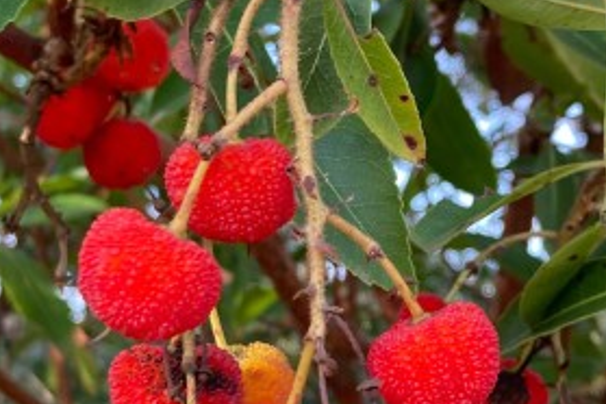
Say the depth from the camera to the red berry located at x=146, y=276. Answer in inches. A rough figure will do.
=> It's 11 in away.
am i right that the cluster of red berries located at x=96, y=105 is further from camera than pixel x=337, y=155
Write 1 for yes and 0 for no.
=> 1
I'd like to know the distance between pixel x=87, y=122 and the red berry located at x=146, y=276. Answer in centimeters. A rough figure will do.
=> Around 12 cm.
